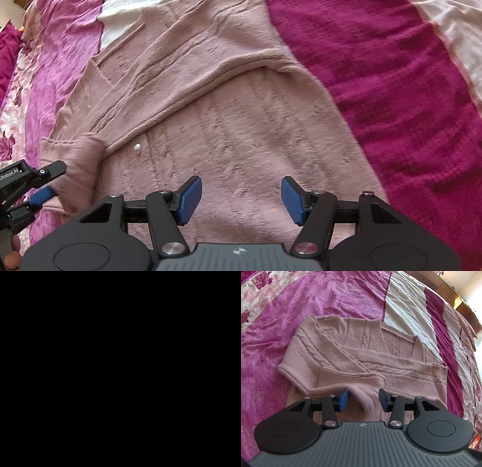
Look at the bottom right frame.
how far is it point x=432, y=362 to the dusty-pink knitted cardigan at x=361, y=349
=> roughly 28.1 centimeters
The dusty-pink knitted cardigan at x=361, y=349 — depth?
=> roughly 28.2 centimeters
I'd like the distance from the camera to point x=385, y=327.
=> roughly 35.0 centimeters
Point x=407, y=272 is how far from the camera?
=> roughly 144.1 centimeters
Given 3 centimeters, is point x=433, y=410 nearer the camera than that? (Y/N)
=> N
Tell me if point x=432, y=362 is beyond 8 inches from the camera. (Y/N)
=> Y
